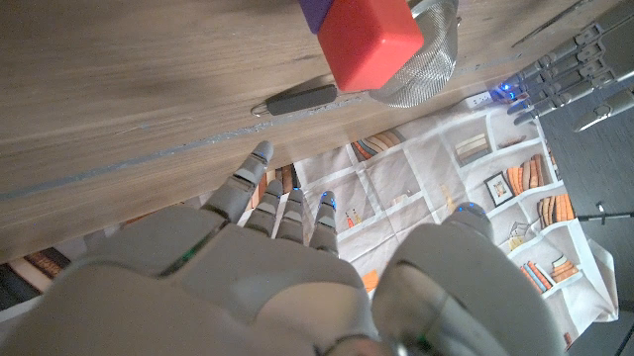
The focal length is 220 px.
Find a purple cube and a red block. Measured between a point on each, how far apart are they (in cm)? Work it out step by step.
Purple cube: pixel (315, 15), depth ≈ 13.5 cm
Red block: pixel (370, 36), depth ≈ 11.3 cm
Difference in the image plane ≈ 3.9 cm
Depth difference = 13.5 - 11.3 = 2.2 cm
Straight-line distance = sqrt(difference in the image plane^2 + depth difference^2) = sqrt(3.9^2 + 2.2^2) = 4.5 cm
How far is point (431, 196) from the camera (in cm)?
68.6
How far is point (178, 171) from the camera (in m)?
0.352
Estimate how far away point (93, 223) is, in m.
0.400
